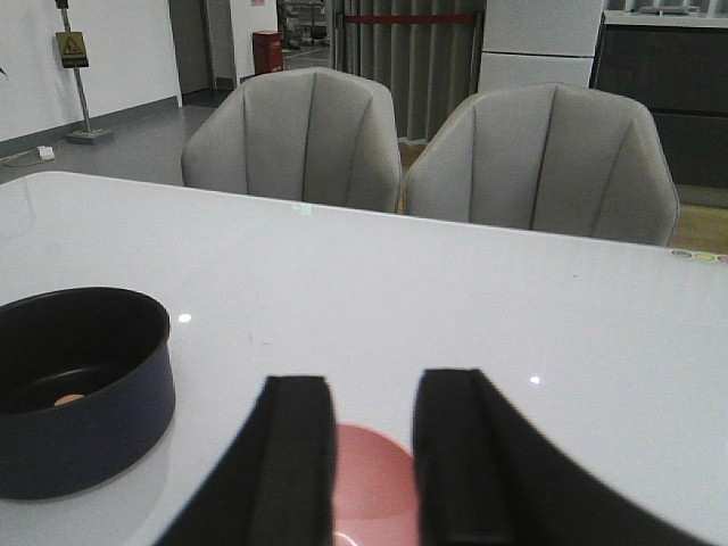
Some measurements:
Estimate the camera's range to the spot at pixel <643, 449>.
Looks like 45.6 cm.
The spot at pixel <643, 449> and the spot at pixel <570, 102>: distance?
About 75.2 cm, straight-line.
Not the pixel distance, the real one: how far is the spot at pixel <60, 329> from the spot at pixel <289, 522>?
That's roughly 51.2 cm.
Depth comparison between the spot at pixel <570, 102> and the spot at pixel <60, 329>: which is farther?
The spot at pixel <570, 102> is further.
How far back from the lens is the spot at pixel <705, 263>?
Its depth is about 73.9 cm.
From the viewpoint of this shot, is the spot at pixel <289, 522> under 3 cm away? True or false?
false
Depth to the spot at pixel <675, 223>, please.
90.5 cm or so.
